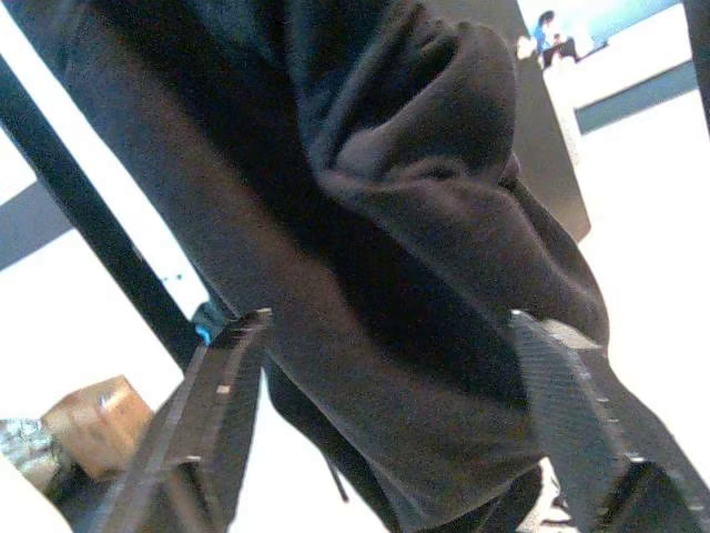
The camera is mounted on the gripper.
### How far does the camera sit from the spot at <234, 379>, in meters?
It's about 0.082 m away.

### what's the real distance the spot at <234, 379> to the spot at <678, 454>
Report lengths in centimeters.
Roughly 7.1 cm.

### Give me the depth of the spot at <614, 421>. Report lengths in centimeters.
7.2 cm or so.

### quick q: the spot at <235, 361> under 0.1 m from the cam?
Yes

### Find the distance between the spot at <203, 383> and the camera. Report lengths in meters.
Roughly 0.080 m.

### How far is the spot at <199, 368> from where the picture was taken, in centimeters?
About 8.4 cm.

